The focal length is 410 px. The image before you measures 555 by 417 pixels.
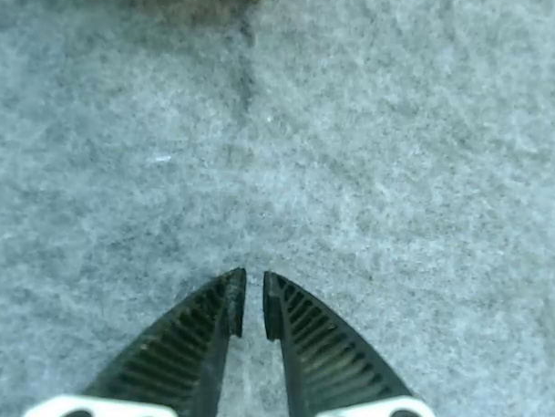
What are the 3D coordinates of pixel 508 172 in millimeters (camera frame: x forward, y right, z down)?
(144, 81, -12)

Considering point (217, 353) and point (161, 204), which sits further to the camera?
point (161, 204)

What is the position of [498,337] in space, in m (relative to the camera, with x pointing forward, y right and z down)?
(0.137, 0.074, 0.043)

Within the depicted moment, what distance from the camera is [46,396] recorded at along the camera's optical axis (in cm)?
12.2

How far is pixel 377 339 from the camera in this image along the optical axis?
0.134 m

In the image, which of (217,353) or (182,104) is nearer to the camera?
(217,353)

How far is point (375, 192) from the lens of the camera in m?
0.139

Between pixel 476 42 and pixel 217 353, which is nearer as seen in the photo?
pixel 217 353

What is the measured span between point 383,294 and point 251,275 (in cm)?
4.4

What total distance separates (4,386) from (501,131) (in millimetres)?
180

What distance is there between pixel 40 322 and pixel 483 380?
141 millimetres

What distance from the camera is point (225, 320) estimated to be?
4.08 inches

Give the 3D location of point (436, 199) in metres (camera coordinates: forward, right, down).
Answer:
(0.141, 0.055, -0.003)

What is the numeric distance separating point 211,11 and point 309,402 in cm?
12.6

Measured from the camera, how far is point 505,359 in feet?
0.448

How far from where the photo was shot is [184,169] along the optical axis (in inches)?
5.27

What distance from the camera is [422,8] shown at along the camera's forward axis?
0.148 m

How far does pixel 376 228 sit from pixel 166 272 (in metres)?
0.070

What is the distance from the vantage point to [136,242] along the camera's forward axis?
13.0cm

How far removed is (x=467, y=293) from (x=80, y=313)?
0.406ft

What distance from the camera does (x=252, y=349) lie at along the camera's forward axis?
0.129 m
